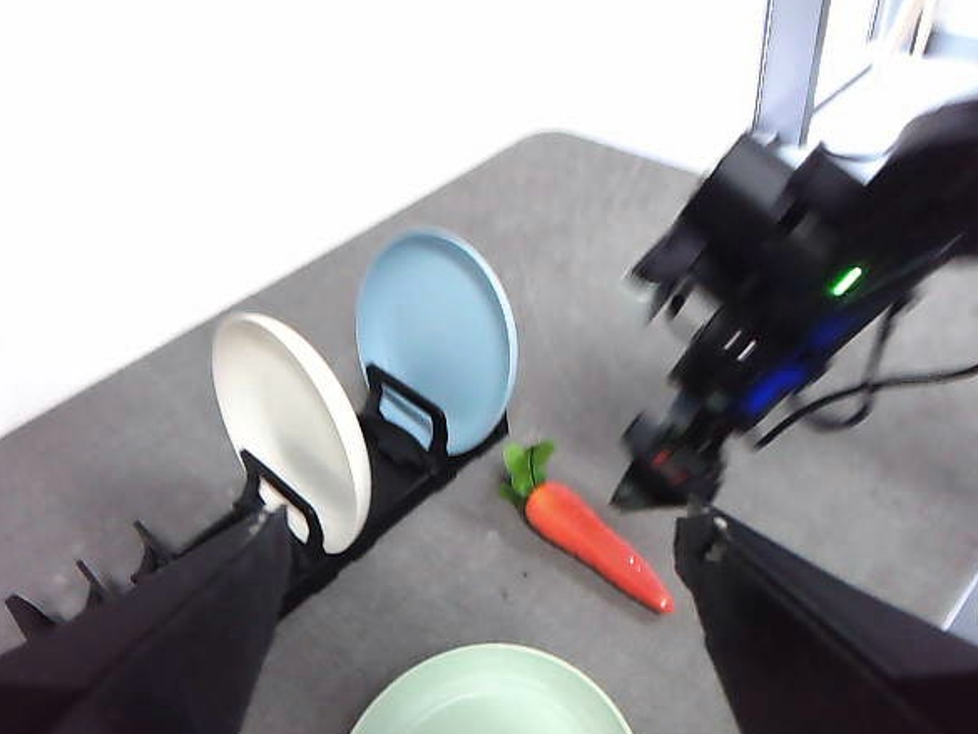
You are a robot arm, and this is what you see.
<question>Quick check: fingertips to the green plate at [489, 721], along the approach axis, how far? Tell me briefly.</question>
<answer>The green plate: 11.6 inches.</answer>
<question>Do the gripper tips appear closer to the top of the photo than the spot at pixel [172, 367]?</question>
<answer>No.</answer>
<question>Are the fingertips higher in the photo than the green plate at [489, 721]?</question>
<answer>Yes.</answer>
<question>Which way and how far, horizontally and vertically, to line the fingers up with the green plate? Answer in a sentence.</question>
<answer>You'd go 0.1 inches right and 13.4 inches down.</answer>
